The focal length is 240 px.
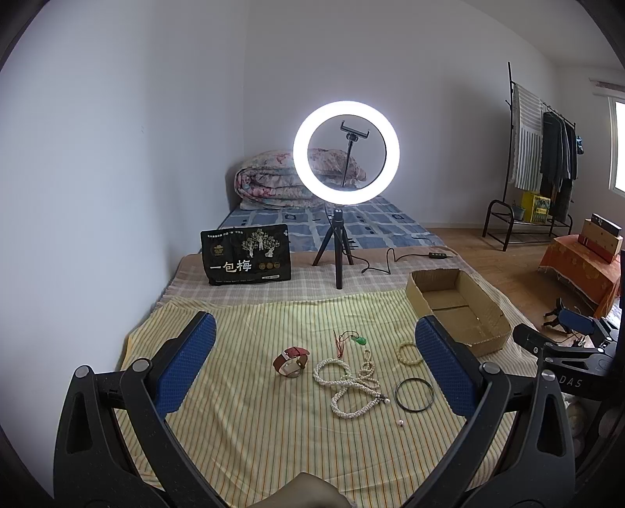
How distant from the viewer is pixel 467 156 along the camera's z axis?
172.5cm

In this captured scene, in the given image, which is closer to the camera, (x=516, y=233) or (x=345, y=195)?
(x=345, y=195)

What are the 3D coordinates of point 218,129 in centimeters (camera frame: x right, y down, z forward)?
(-46.7, -57.4, 102.2)

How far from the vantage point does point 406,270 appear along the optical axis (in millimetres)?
691

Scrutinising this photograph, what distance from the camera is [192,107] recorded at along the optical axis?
692 mm

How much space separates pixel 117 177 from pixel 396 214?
128.1 cm

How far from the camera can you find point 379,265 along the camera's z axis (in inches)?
28.24

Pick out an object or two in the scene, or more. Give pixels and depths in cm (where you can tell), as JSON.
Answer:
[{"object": "pale bead bracelet", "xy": [409, 353]}, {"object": "black snack bag", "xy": [246, 254], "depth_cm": 61.0}, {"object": "tripod", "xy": [346, 152]}, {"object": "red-strap watch", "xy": [291, 362]}, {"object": "red cord", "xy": [339, 345]}, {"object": "loose pearl", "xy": [400, 423], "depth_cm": 26.8}]

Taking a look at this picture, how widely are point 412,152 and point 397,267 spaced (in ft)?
4.595

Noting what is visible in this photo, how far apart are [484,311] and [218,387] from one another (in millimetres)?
574

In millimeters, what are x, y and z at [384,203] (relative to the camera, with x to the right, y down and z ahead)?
(460, -281, 1503)

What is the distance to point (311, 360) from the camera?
0.399 meters

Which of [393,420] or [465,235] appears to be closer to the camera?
[393,420]

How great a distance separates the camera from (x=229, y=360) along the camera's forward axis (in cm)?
38.3

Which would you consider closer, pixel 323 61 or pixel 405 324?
pixel 405 324

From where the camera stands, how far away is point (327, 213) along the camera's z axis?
1.255 meters

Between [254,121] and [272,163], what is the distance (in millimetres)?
603

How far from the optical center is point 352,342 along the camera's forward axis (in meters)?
0.438
